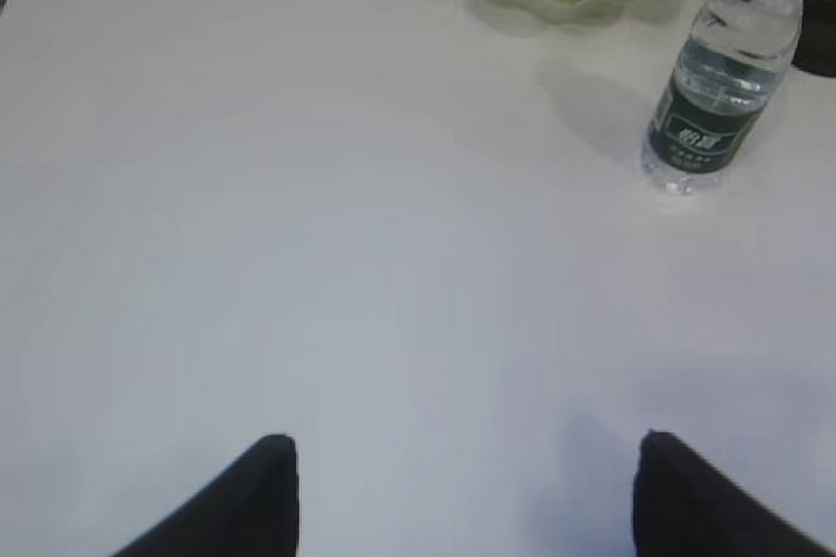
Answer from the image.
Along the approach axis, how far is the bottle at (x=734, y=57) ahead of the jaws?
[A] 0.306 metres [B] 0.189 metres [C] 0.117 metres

[A]

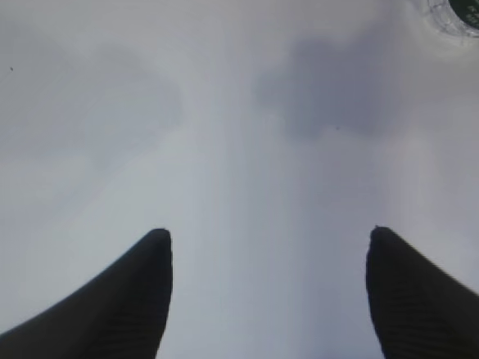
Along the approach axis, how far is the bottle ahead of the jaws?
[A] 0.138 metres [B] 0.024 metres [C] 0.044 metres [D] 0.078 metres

[A]

